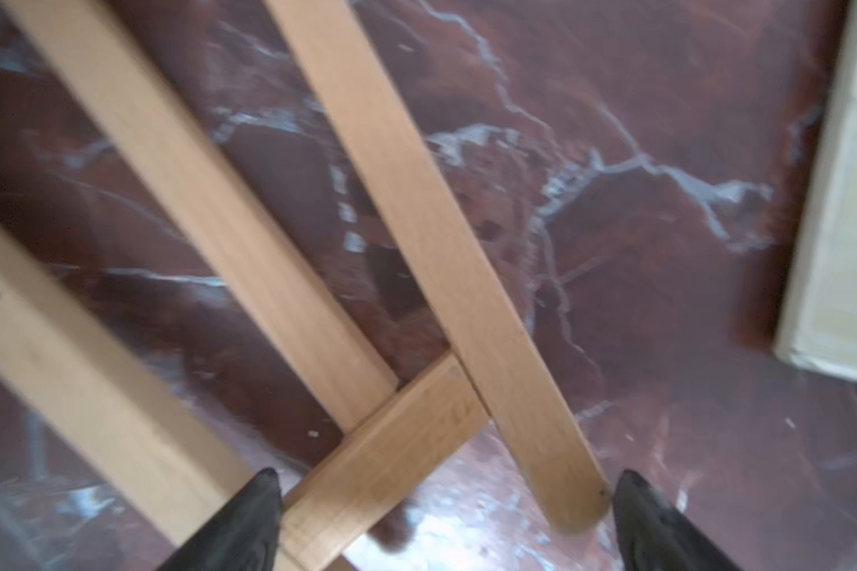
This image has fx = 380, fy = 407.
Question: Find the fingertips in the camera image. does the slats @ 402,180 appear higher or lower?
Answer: In the camera image, the slats @ 402,180 appears higher than the fingertips.

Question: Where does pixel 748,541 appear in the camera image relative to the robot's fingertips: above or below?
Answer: Pixel 748,541 appears below the robot's fingertips in the camera image.

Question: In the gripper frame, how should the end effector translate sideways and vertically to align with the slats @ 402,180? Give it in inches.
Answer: The gripper should go 0.5 in left and 2.4 in up.

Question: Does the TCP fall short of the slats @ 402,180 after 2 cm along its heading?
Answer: Yes.

